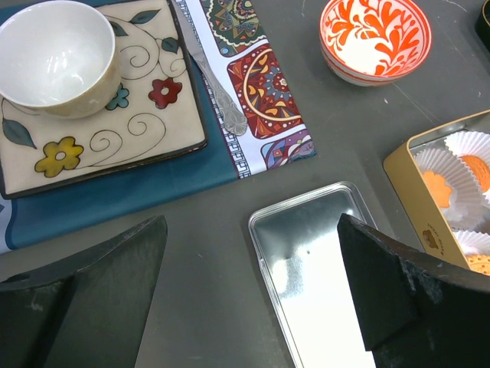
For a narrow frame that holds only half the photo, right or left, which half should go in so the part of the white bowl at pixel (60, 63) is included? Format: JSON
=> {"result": "left"}
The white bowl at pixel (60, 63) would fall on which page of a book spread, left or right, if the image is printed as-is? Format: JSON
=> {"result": "left"}
